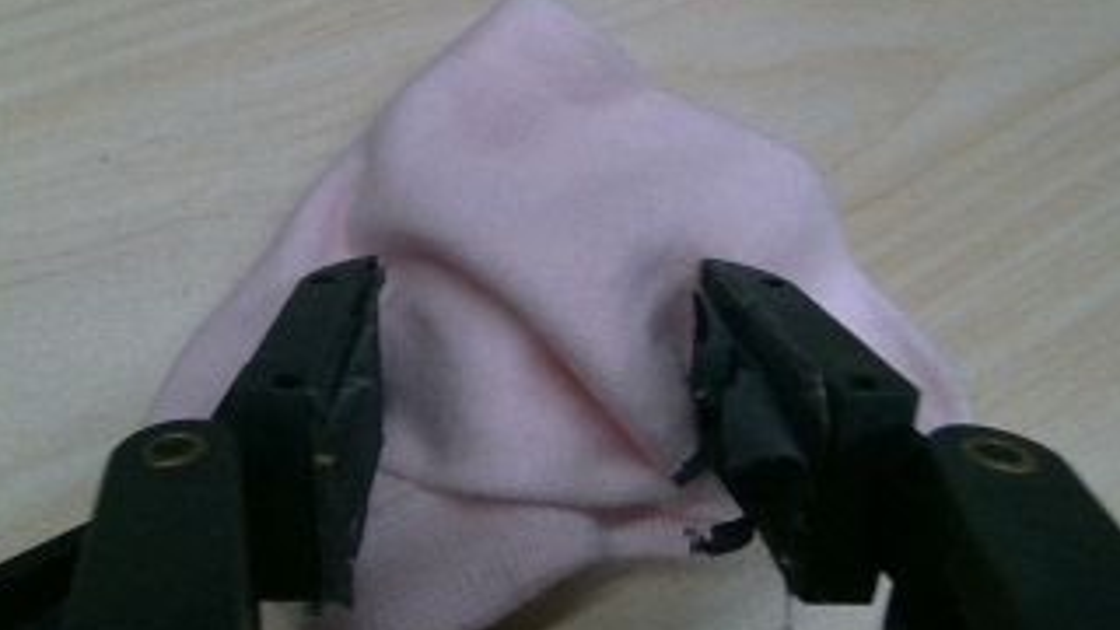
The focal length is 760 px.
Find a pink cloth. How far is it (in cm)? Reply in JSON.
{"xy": [540, 187], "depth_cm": 10.1}
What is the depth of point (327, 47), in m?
0.132
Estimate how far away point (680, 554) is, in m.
0.103
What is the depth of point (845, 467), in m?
0.067
